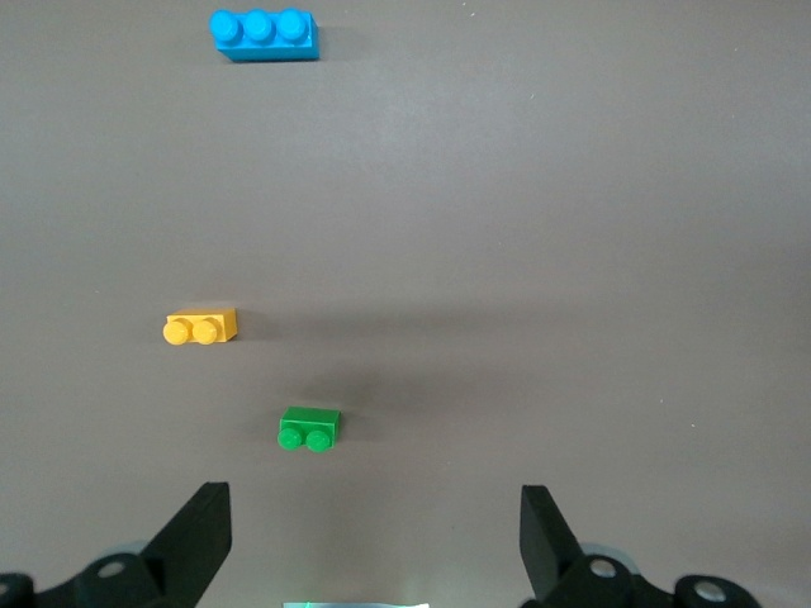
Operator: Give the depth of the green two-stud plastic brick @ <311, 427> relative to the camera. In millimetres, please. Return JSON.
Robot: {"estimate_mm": 556}
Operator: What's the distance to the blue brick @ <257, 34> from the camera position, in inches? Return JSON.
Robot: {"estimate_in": 18.1}
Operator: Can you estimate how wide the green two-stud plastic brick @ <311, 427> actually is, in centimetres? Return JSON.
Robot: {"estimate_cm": 6.5}
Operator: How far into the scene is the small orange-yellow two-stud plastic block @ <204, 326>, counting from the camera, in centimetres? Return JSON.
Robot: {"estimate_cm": 52.1}
